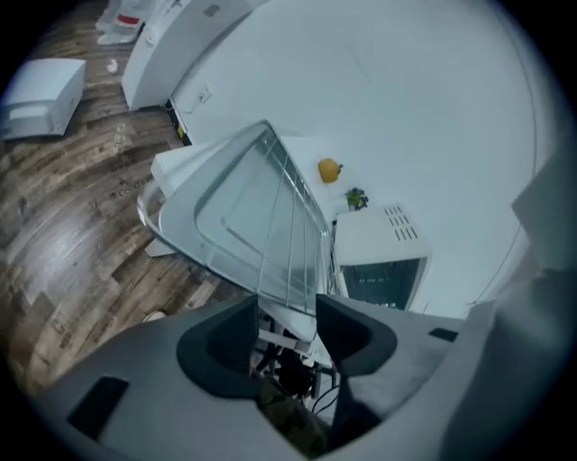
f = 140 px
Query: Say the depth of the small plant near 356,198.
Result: Its depth is about 537mm.
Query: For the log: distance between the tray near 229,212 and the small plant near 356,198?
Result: Straight line: 554mm.
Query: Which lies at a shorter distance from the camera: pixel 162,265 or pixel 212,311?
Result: Pixel 212,311 sits closer.
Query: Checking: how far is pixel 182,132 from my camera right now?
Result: 644mm, roughly.
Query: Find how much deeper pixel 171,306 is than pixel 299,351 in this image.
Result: The gap is 344mm.
